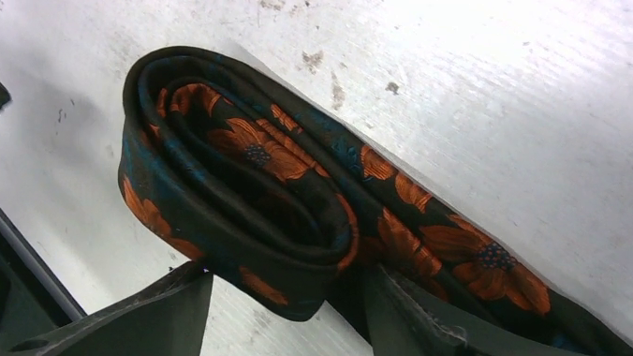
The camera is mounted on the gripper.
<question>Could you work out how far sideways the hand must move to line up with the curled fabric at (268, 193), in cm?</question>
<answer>It's 0.6 cm to the left.</answer>
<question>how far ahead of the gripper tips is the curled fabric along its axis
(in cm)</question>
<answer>About 1.5 cm along the axis.</answer>
